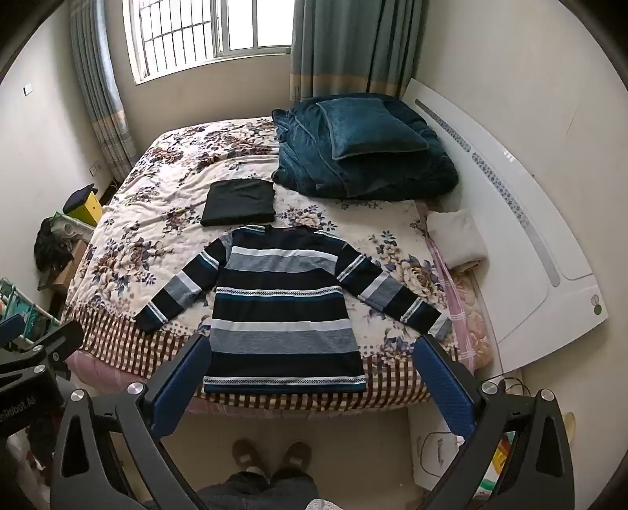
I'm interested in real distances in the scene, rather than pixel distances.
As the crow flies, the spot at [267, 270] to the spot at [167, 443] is 103 centimeters.
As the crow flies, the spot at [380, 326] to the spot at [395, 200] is 63 centimeters.
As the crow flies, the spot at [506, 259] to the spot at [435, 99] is 104 centimeters.
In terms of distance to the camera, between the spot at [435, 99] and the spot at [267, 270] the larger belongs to the spot at [435, 99].
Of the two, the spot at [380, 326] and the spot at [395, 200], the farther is the spot at [395, 200].
